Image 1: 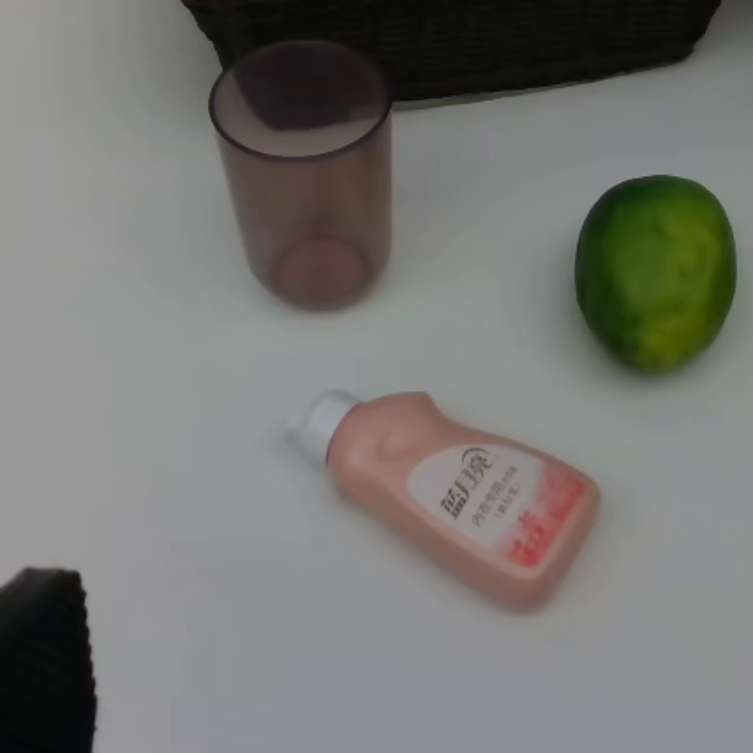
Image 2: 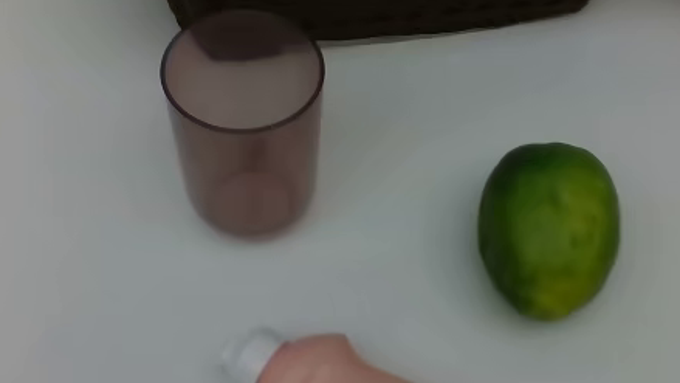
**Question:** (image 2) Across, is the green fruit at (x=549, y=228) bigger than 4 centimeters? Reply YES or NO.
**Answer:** YES

